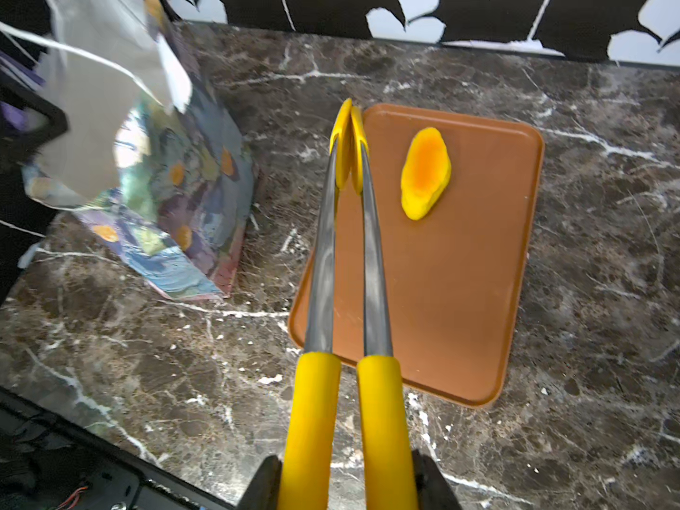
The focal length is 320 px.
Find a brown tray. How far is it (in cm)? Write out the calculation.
Position in the image: (454, 256)
Endpoints: (416, 388), (456, 114)
Size in the image = √((456 - 416)² + (388 - 114)²) = 277 px
Real size ≈ 38.1 cm
Distance from the camera = focal length × real size / size in the image = 320 × 38.1 / 277 = 44.0 cm
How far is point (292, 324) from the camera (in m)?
0.427
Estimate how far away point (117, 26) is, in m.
0.323
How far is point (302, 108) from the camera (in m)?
0.547
